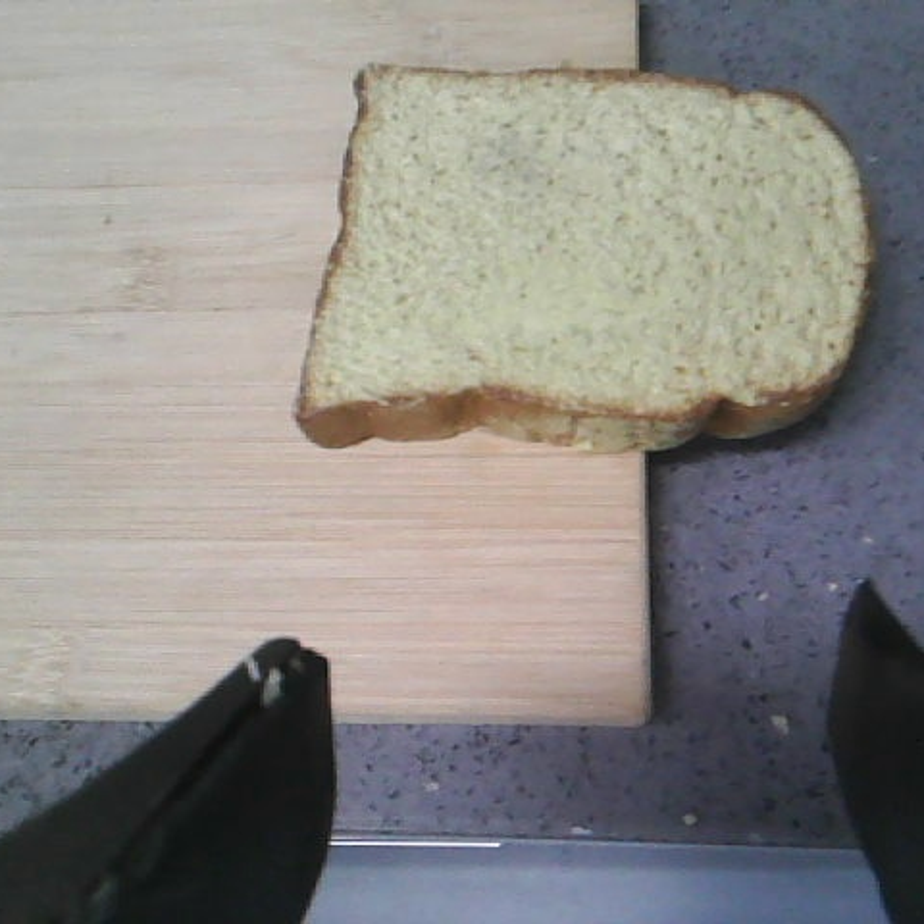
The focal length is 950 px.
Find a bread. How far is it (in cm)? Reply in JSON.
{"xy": [591, 260], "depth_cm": 24.4}
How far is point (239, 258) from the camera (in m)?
0.276
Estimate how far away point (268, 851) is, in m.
0.096
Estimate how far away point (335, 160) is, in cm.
28.9
